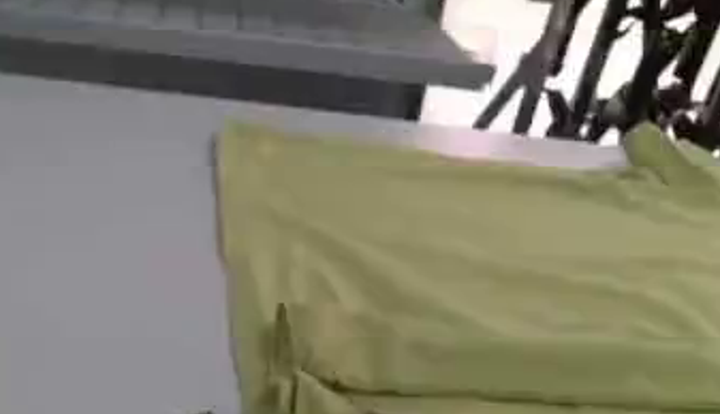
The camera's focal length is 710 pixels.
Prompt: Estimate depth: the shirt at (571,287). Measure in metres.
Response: 0.368 m

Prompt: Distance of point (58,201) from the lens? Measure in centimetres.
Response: 33.5 cm

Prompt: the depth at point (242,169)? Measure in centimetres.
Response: 41.3 cm

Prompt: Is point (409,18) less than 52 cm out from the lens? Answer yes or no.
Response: No

